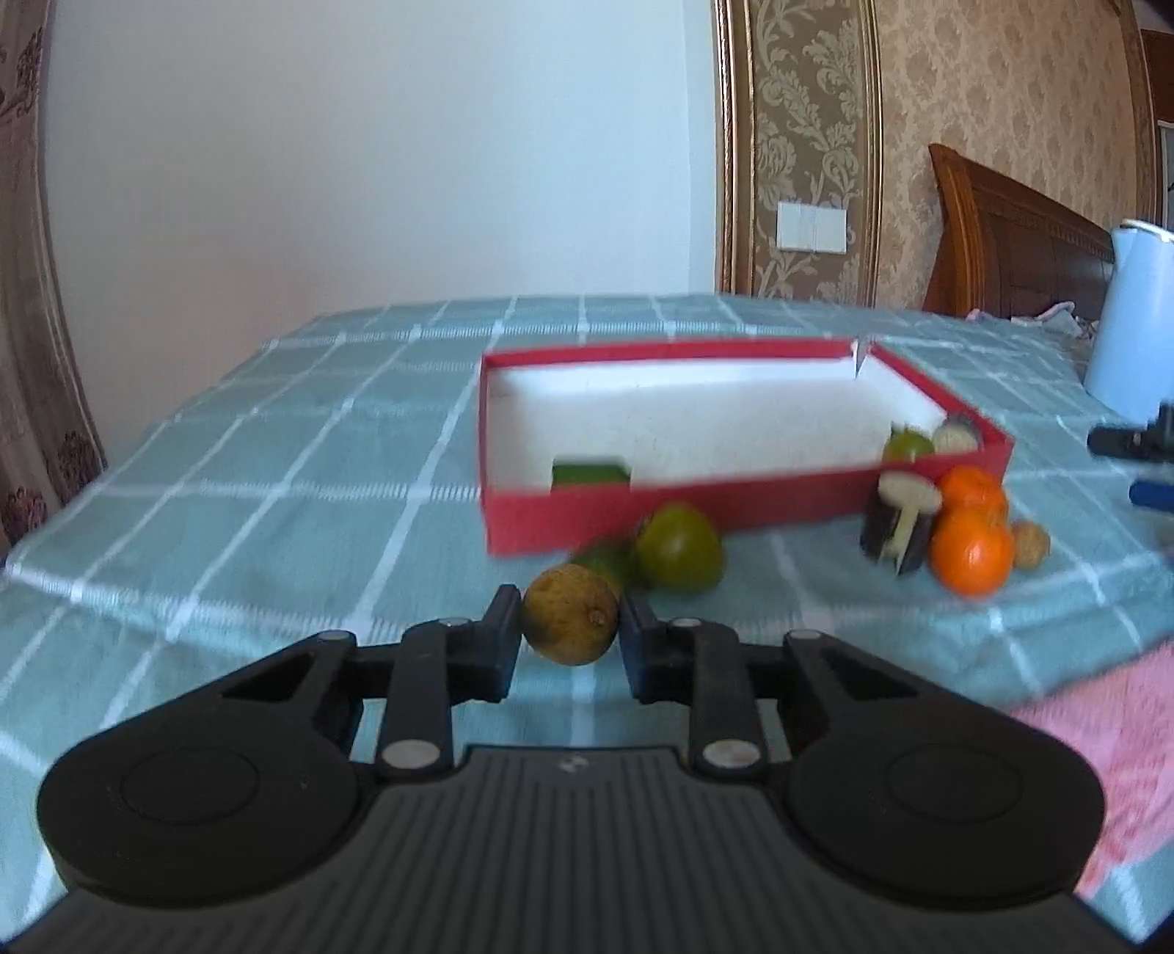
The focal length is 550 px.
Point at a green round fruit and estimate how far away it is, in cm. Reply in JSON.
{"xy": [679, 544], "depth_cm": 20.0}
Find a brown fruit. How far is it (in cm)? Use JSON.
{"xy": [569, 607], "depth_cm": 13.3}
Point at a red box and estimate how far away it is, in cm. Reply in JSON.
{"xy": [727, 405], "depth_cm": 36.9}
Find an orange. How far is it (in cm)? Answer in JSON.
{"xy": [963, 485], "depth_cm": 22.1}
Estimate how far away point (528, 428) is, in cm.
34.0
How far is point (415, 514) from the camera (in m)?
0.267
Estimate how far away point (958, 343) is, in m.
0.558
